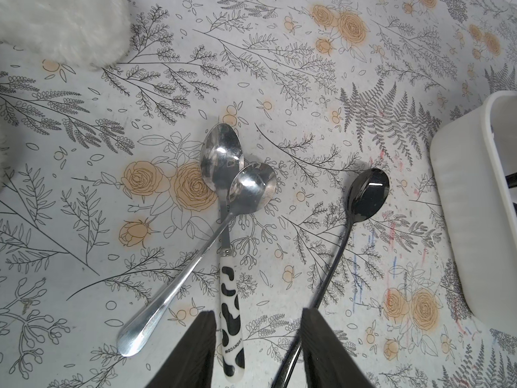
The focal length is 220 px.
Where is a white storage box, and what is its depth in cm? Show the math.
Location: (511, 285)
Endpoints: (496, 92), (496, 328)
Size in the image = 328 - 92 = 236 px
Real size ~ 22.3 cm
Depth = focal length * real size / size in the image = 220 * 22.3 / 236 = 20.8 cm
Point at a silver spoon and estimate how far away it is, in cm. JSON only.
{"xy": [252, 188], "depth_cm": 17.0}
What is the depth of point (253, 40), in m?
0.222
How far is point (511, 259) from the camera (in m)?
0.197
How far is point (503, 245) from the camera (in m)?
0.202
